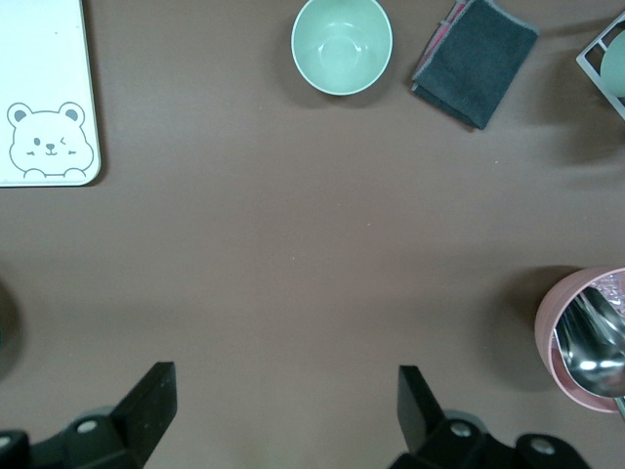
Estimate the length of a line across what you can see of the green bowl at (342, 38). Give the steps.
Physical size ≈ 12.1 cm
Edges: (291, 47), (392, 47)
Size in pixels = 392 - 291 = 101 px
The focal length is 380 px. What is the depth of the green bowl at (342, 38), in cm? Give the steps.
Depth = focal length · physical size / size in pixels = 380 · 12.1 / 101 = 45.5 cm
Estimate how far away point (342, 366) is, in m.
0.575
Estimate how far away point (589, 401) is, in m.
0.487
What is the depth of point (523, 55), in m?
0.482
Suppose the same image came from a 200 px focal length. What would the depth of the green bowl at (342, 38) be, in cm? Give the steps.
Depth = focal length · physical size / size in pixels = 200 · 12.1 / 101 = 24.0 cm
